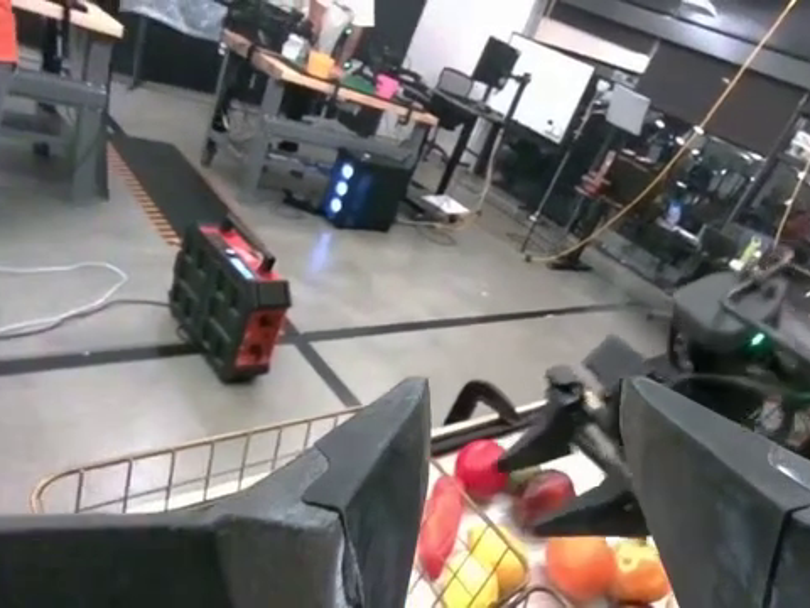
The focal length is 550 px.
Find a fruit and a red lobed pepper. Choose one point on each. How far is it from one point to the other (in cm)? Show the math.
Fruit: at (581, 563), depth: about 58.2 cm
Red lobed pepper: at (442, 512), depth: about 59.2 cm
Difference in the image plane: about 15.7 cm
Depth difference = 59.2 - 58.2 = 1.0 cm
Total distance = sqrt(difference in the image plane^2 + depth difference^2) = sqrt(15.7^2 + 1.0^2) = 15.7 cm
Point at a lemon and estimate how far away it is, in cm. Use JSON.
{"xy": [468, 583], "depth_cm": 52.6}
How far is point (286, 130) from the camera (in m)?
3.27
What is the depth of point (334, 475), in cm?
6.6
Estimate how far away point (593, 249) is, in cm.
528.1
